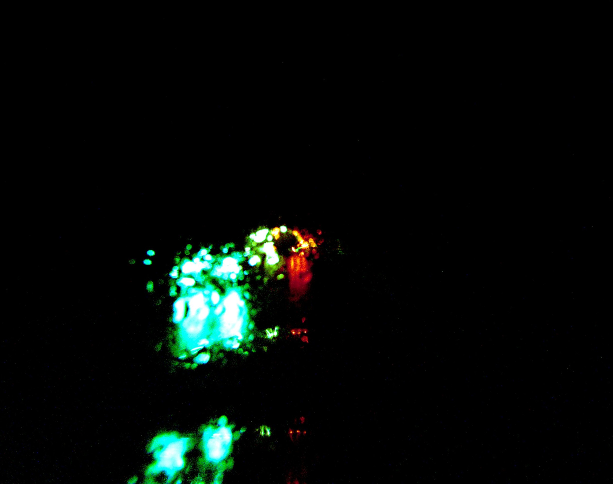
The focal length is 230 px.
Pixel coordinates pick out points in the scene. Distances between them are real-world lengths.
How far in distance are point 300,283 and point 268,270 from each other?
463cm

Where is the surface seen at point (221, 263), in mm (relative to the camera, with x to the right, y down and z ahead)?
(-3644, 907, 9331)

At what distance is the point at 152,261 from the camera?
10824mm

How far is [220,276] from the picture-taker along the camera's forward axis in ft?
30.3

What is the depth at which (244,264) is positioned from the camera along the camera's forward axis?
32.1 feet

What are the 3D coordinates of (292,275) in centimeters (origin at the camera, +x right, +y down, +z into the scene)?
(-80, 151, 1015)

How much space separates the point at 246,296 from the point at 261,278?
9.62 ft

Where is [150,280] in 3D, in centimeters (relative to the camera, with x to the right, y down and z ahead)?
(-648, 157, 923)

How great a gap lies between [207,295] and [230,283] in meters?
1.07

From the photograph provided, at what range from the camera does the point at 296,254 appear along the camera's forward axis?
25.9m

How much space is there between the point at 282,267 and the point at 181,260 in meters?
6.02

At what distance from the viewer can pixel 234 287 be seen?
7.70 meters

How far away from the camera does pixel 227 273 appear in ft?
30.6

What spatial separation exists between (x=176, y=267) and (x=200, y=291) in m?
6.81

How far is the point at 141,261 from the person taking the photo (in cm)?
1006

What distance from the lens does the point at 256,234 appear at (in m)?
79.9

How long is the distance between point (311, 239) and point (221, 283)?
152 ft

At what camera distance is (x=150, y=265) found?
35.0 feet
